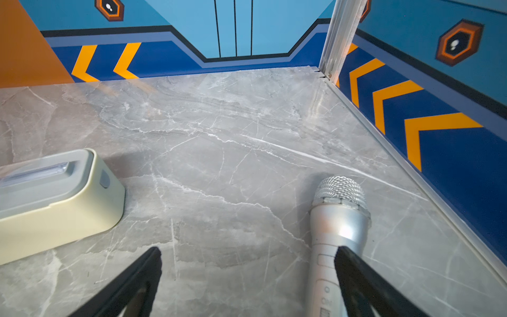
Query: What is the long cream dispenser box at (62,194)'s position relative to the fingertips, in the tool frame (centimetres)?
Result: left: 14.1 cm; up: 0.3 cm; forward: 4.4 cm
